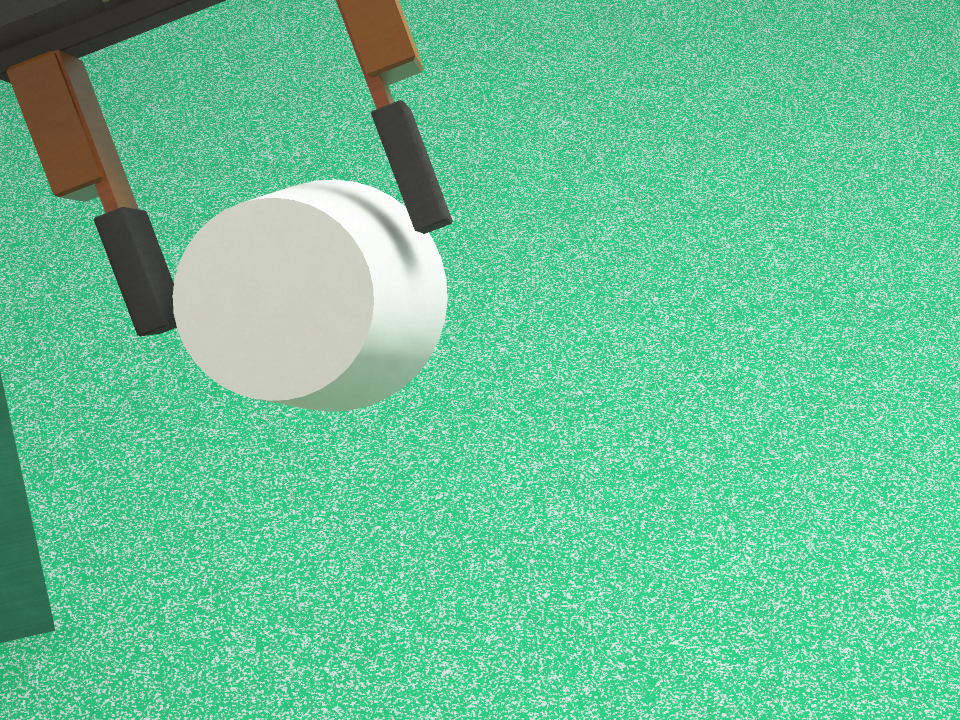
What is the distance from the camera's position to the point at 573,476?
1955 millimetres

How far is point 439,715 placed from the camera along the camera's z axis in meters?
1.663

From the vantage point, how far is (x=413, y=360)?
47.7 centimetres

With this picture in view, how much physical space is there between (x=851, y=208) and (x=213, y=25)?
118.4cm

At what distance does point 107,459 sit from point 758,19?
154.3 cm

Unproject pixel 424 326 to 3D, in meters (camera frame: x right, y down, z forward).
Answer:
(-0.016, -0.010, 0.470)

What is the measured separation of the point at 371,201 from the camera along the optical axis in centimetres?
46.3

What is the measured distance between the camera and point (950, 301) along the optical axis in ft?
7.383

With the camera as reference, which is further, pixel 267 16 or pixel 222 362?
pixel 267 16

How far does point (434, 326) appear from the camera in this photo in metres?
0.485

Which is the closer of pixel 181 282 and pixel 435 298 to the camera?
pixel 181 282

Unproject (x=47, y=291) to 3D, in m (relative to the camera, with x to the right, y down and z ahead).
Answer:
(-0.594, -0.094, 2.248)

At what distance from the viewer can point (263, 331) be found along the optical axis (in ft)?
1.317

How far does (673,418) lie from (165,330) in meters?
1.621

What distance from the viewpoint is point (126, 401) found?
81.08 inches

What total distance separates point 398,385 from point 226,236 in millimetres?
104
